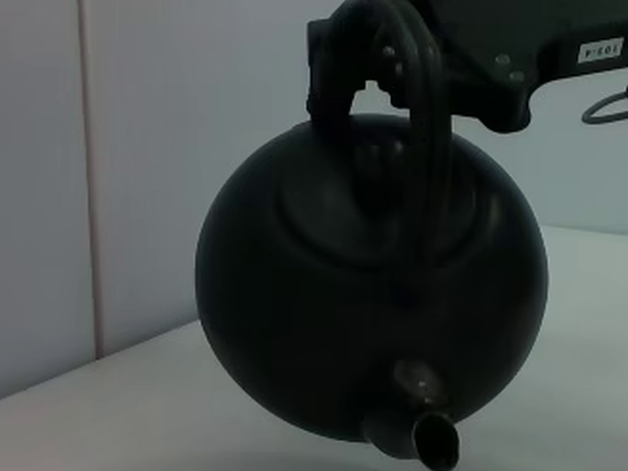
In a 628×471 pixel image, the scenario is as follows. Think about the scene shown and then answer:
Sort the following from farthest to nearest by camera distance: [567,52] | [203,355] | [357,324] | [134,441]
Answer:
[203,355] > [134,441] > [567,52] > [357,324]

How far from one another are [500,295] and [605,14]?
0.109 m

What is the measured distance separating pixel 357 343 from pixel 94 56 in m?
0.296

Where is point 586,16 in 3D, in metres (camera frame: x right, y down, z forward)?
(0.094, -0.076, 0.400)

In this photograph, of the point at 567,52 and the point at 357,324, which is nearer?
the point at 357,324

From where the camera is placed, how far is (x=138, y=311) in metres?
0.656

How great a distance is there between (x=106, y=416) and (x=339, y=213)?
0.752ft

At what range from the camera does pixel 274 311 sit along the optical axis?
1.208 feet

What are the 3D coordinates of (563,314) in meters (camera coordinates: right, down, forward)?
(0.150, 0.048, 0.691)

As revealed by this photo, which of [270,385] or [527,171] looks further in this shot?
[527,171]

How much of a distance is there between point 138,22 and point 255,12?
0.106 metres

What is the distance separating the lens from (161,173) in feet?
2.153

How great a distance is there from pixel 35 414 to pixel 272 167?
0.234m

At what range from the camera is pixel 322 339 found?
0.364 m

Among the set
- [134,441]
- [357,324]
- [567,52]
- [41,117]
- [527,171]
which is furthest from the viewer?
[527,171]

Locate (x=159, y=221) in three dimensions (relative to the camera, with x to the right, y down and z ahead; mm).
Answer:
(-86, -8, 660)

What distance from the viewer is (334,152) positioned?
0.381 meters

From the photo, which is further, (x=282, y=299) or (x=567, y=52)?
(x=567, y=52)

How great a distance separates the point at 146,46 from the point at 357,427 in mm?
323

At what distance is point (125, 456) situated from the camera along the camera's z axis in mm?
503

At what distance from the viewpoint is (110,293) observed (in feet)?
2.080

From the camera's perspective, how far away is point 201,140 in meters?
0.683

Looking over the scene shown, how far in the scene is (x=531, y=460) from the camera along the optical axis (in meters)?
0.490
